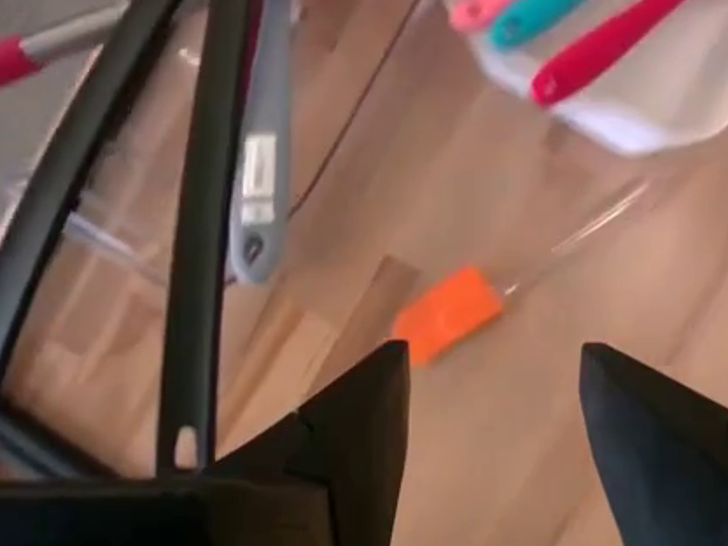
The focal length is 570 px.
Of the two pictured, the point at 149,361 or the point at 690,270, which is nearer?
the point at 690,270

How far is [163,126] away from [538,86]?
0.24m

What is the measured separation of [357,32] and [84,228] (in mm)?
208

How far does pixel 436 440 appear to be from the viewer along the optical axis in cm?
32.2

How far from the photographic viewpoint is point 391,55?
326 millimetres

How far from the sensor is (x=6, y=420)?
1.233 feet

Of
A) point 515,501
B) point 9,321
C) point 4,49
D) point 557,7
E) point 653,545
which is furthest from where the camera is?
point 515,501

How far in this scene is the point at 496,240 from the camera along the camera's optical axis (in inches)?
12.28

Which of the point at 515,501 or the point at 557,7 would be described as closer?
the point at 557,7

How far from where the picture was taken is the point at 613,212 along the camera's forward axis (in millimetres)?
295

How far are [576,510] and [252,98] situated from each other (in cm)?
26.8

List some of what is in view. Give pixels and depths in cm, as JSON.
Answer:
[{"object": "grey-handled utensil", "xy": [261, 154], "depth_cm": 23.3}]

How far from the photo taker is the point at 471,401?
317mm

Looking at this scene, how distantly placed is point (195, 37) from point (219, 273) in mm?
201

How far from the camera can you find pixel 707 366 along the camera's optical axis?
0.928 ft

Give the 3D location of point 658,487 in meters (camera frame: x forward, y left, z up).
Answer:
(0.071, -0.039, -0.029)

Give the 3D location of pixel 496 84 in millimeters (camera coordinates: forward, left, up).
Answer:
(310, -74, 106)

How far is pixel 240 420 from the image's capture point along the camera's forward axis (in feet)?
1.16
